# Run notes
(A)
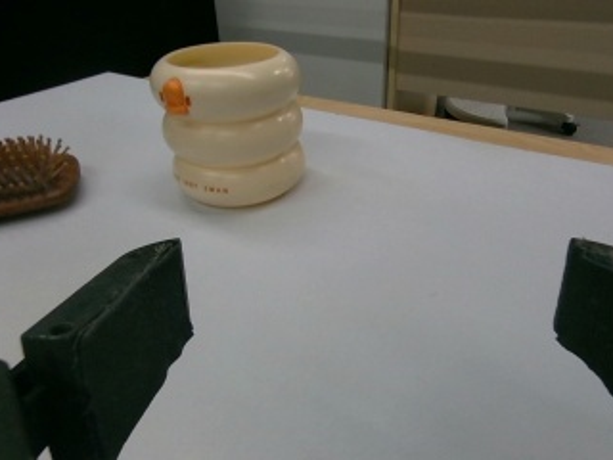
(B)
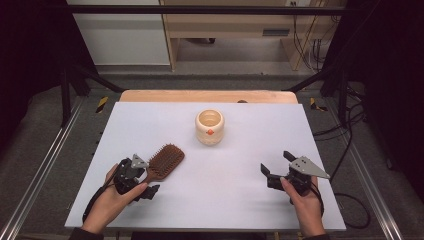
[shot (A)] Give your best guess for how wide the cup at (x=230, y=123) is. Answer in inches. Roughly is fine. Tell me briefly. From the image, the width of the cup at (x=230, y=123) is estimated at 4 inches.
